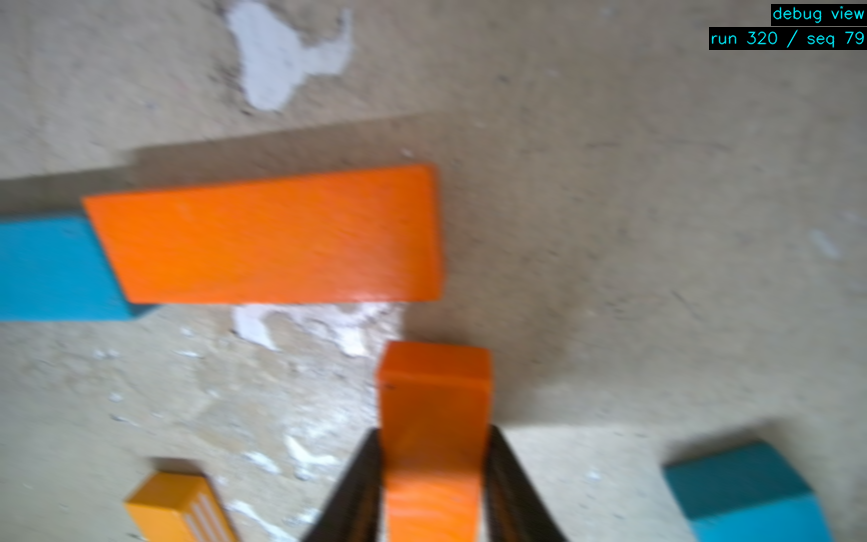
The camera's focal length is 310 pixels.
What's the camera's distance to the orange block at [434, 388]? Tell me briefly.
Looks like 7.4cm.
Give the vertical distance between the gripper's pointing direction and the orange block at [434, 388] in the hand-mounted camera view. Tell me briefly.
3.0cm up in the wrist view.
